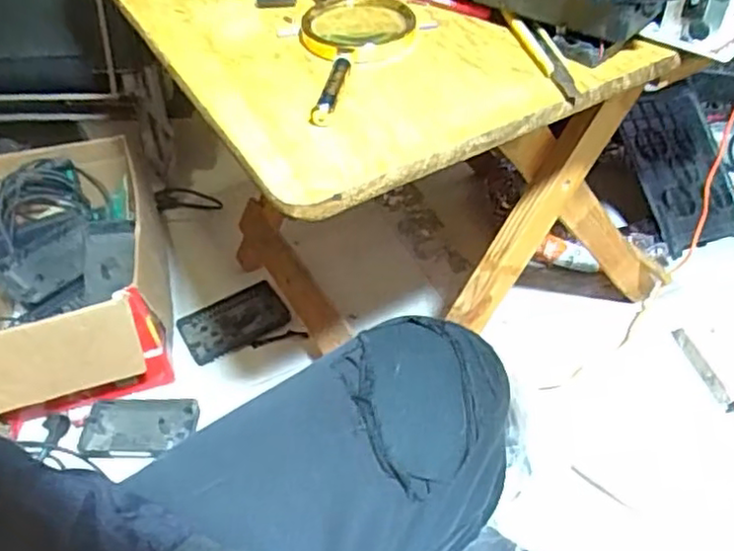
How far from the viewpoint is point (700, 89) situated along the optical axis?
1.174 meters

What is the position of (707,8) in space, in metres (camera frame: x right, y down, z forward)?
(0.245, -0.191, 0.472)

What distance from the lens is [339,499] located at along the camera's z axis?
0.365 meters

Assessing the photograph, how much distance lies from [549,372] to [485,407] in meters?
0.557

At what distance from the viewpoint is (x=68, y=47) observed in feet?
3.443

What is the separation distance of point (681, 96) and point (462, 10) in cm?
74.5

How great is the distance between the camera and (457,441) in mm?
400

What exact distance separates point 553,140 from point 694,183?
0.513 metres

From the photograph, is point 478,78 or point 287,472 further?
point 478,78

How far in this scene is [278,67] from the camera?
0.509 meters

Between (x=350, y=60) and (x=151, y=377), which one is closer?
(x=350, y=60)

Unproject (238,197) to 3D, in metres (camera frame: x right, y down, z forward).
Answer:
(-0.256, -0.155, 1.344)

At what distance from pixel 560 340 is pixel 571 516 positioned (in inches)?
10.26

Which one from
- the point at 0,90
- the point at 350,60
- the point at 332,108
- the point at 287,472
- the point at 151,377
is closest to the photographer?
the point at 287,472

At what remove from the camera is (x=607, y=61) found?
19.02 inches

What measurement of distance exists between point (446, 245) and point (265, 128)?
709 mm

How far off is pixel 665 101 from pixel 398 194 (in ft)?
1.556

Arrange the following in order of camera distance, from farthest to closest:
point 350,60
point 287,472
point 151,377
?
point 151,377 > point 350,60 > point 287,472

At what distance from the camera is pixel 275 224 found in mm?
1026

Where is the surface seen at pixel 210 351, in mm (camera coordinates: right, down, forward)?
(-236, 114, 1020)

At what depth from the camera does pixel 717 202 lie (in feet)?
3.507

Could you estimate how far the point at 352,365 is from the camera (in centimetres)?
42.1

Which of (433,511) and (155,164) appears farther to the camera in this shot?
(155,164)
